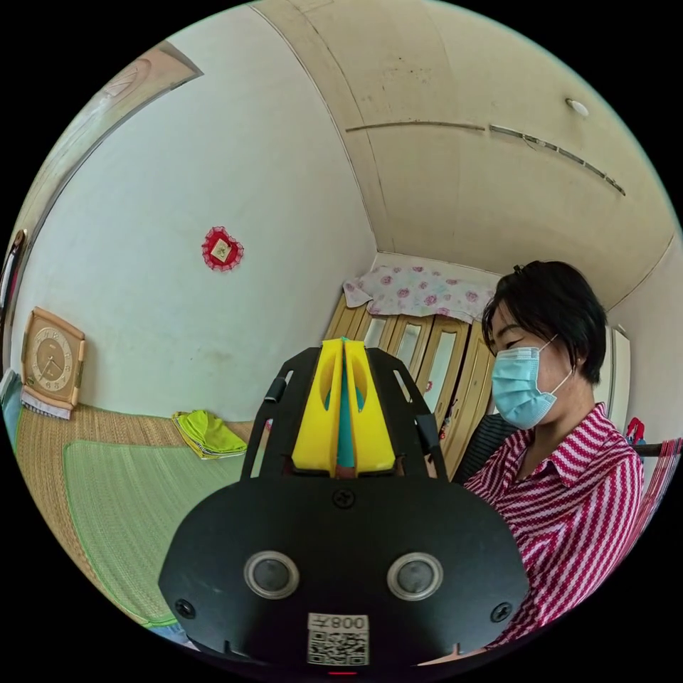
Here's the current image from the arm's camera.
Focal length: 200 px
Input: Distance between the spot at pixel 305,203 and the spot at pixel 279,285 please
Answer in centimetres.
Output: The distance is about 69.4 cm.
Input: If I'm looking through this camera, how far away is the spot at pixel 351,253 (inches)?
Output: About 84.3 in from the camera.
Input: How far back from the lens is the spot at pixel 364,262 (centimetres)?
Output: I'd estimate 248.5 cm.
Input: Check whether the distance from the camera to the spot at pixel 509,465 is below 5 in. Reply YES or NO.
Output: NO
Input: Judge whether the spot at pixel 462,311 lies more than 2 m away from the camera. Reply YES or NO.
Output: NO
